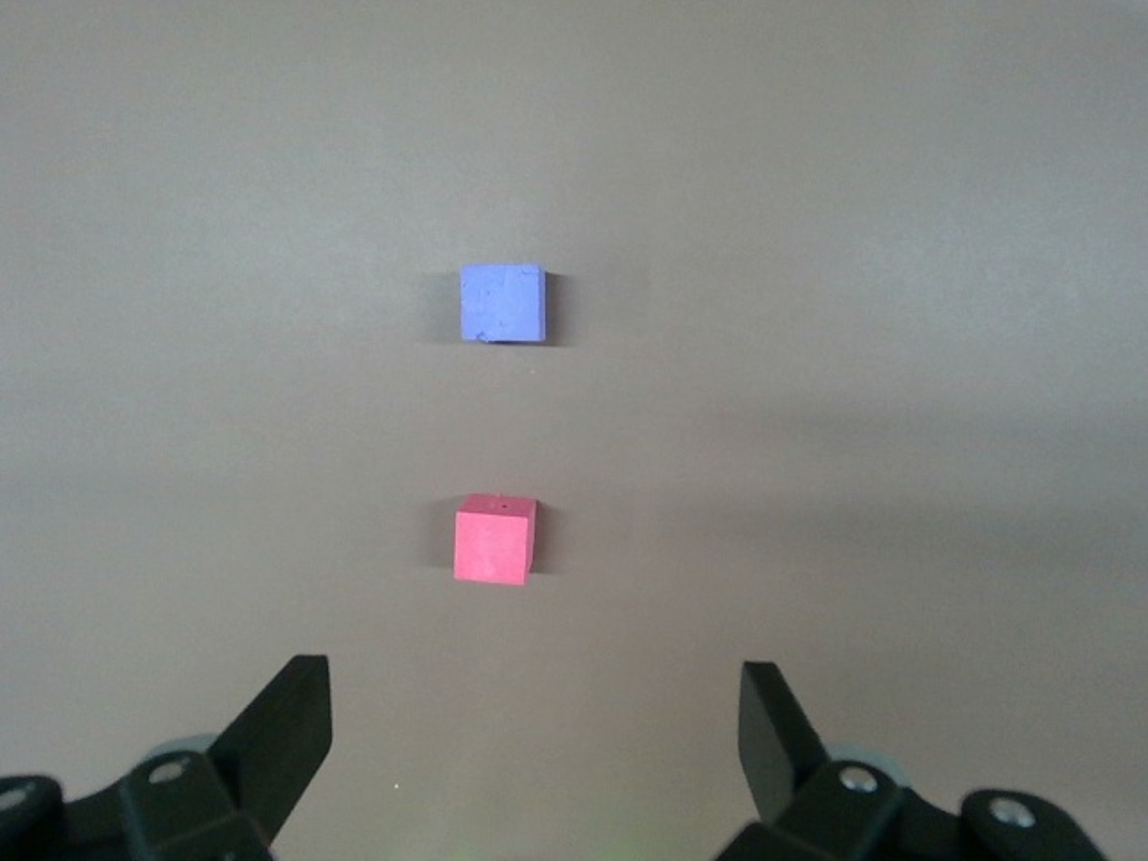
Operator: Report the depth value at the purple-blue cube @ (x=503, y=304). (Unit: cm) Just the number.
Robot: 54.4
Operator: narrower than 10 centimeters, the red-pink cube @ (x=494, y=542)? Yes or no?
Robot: Yes.
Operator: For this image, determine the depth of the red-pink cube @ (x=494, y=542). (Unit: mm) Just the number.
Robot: 577
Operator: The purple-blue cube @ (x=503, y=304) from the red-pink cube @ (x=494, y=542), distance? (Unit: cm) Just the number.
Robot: 19.5
